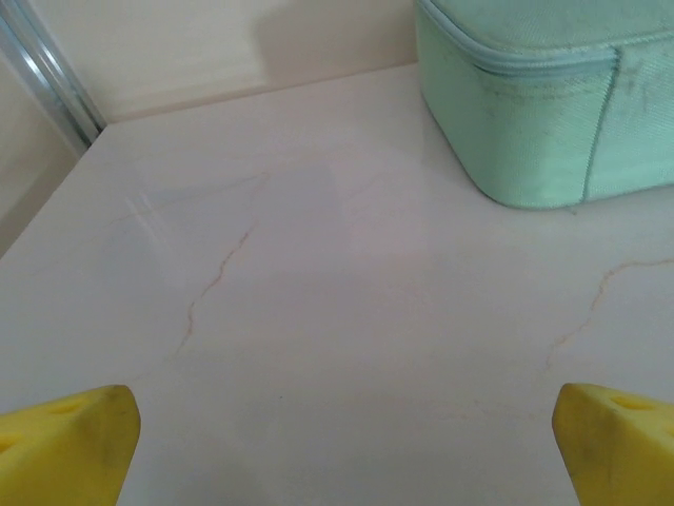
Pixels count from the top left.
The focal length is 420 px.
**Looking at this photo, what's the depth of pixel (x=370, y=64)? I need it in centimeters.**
Around 45.3 cm

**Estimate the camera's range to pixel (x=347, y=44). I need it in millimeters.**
Around 439 mm

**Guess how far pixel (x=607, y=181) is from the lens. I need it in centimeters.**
Around 22.1 cm

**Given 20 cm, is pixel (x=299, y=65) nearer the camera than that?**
No

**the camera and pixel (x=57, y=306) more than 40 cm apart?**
No

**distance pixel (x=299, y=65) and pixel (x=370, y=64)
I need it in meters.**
Around 0.078 m

